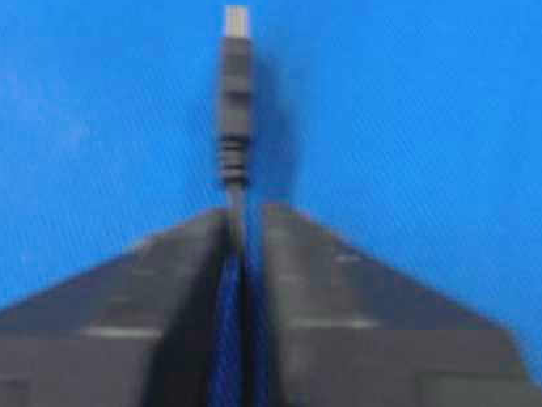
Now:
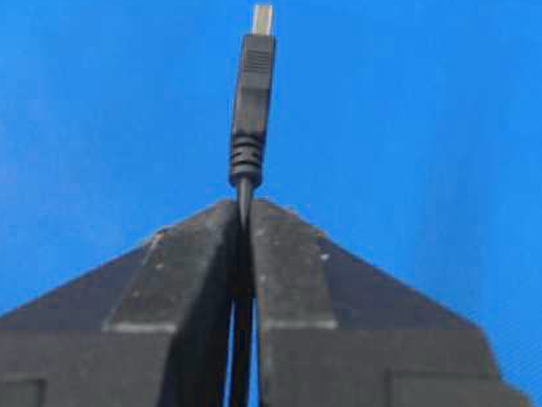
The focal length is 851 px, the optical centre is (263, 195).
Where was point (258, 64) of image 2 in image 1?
moved
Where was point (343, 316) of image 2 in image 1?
on the gripper
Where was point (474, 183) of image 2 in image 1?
[537, 50]
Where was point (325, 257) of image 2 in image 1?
on the gripper
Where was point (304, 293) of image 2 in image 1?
on the gripper
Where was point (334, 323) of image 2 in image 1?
on the gripper
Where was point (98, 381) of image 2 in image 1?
on the gripper
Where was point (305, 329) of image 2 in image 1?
on the gripper
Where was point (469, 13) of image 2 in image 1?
out of view
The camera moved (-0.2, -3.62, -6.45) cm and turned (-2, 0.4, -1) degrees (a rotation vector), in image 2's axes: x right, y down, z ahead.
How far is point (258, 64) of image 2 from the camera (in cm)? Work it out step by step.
Match in image 1: it moved, so can't triangulate
Estimated depth ≈ 17.2 cm
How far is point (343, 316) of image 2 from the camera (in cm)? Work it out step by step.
Match in image 1: it moves with the camera, so can't triangulate
Estimated depth ≈ 8.7 cm
